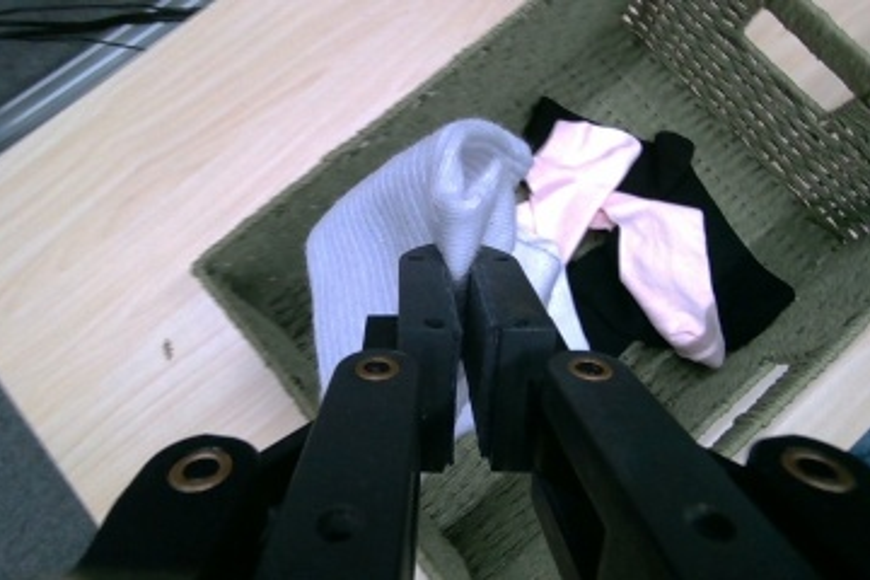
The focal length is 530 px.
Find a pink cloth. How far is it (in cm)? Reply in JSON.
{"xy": [586, 155], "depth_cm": 40.1}
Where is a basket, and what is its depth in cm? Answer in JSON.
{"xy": [651, 66], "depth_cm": 43.1}
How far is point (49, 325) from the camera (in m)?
0.400
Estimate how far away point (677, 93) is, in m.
0.427
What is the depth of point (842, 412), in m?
0.385
